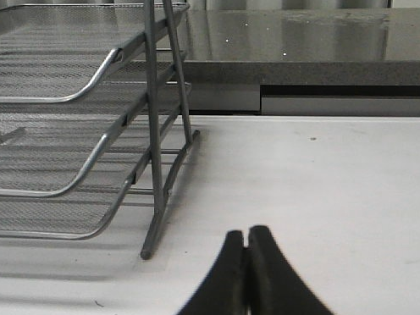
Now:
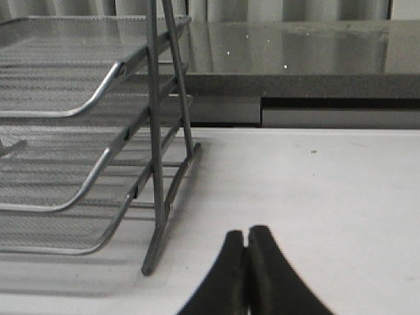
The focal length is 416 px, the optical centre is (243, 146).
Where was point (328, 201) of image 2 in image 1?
[327, 188]
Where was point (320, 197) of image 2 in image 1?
[319, 184]
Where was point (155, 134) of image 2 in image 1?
[153, 121]
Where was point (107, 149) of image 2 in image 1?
[105, 135]
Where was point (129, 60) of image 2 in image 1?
[126, 46]
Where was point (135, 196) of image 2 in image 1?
[134, 182]
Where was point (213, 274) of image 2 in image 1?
on the gripper
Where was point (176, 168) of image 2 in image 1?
[175, 155]
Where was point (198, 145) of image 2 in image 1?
[197, 132]
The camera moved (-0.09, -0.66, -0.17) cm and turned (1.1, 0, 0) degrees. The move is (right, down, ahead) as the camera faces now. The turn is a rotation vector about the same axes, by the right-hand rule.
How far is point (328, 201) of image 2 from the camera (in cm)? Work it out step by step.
In image 1: (327, 188)
Lens distortion: small
Without the rotation = (327, 188) rotated by (-1.1, 0, 0) degrees = (327, 196)
Parallax in y = 196 - 201 = -5 px, too small to triangulate
Estimated depth ≈ 50.1 cm
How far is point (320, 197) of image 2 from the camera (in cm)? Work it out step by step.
In image 1: (319, 184)
Lens distortion: small
Without the rotation = (319, 184) rotated by (-1.1, 0, 0) degrees = (319, 192)
Parallax in y = 192 - 197 = -5 px, too small to triangulate
Estimated depth ≈ 51.0 cm
